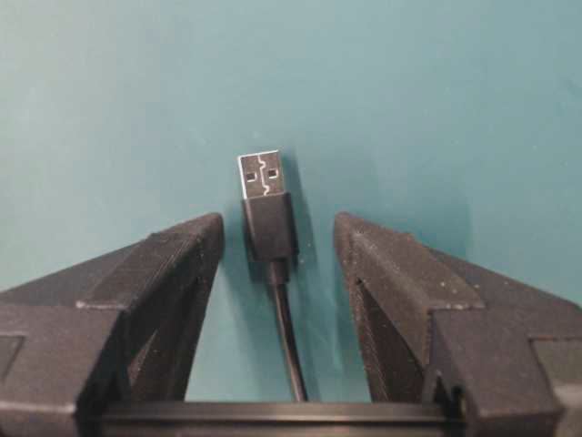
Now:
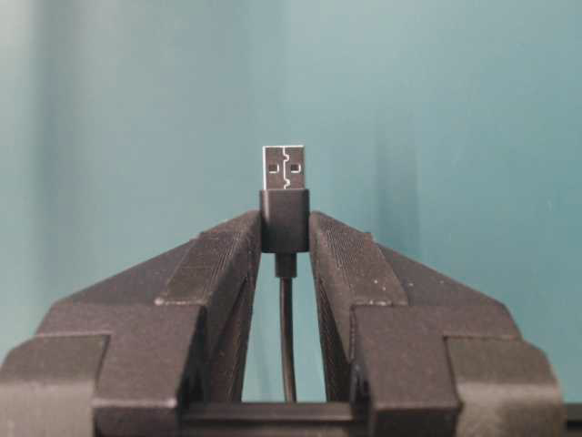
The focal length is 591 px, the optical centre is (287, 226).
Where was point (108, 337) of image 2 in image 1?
on the gripper
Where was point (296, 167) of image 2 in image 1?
moved
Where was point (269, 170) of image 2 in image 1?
moved
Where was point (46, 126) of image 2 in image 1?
out of view
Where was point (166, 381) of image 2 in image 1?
on the gripper
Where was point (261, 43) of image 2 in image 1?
out of view
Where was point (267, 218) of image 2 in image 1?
moved
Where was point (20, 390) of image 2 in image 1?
out of view
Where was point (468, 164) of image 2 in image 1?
out of view
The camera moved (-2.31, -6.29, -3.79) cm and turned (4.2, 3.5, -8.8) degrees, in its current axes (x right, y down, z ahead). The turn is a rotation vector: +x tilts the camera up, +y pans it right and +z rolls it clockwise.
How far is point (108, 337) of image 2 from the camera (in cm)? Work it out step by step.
Match in image 1: it moves with the camera, so can't triangulate
Depth by eye ≈ 7.8 cm
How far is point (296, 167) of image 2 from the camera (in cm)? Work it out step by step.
Match in image 1: it moved, so can't triangulate
Depth by eye ≈ 16.1 cm
